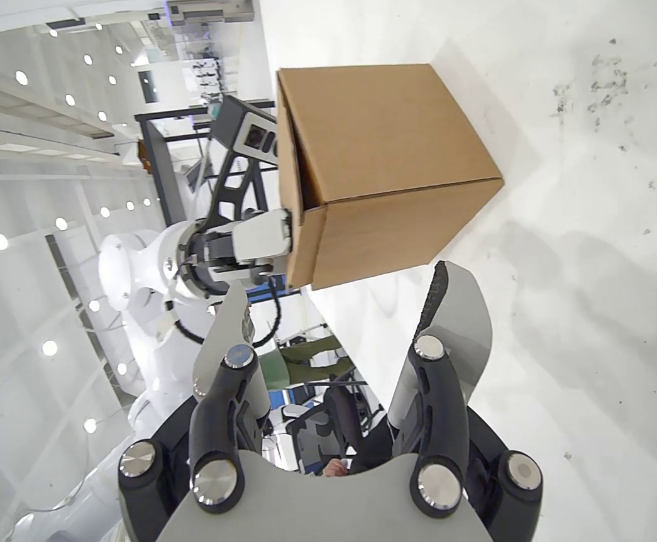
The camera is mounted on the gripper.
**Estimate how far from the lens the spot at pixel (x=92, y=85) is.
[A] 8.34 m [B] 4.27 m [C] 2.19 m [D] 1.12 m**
[B]

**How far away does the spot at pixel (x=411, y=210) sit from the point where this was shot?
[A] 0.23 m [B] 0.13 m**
[B]

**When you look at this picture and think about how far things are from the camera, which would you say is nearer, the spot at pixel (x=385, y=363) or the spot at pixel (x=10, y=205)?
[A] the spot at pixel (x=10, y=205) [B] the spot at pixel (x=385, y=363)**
[B]

